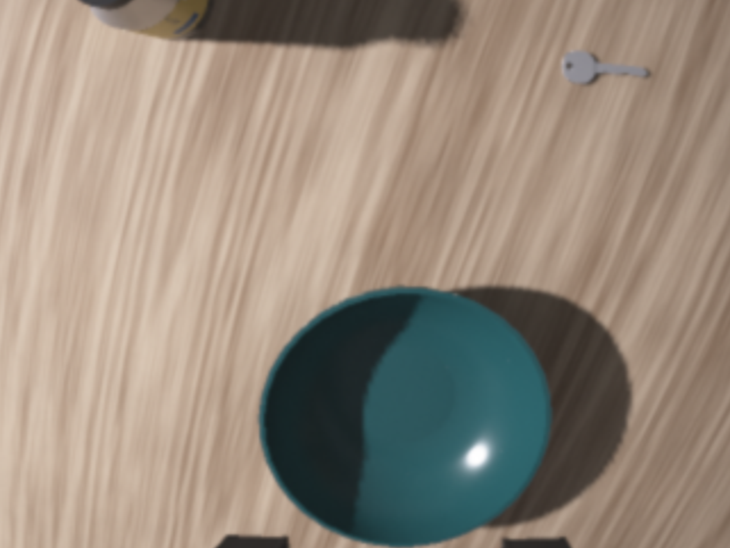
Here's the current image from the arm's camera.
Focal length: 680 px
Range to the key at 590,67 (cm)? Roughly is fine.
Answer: 35 centimetres.
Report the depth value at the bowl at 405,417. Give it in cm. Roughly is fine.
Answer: 40 centimetres.
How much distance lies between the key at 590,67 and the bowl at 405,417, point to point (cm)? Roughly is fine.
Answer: 23 centimetres.
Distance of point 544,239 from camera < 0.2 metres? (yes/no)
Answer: No.
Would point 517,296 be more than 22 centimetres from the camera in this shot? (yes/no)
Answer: Yes.
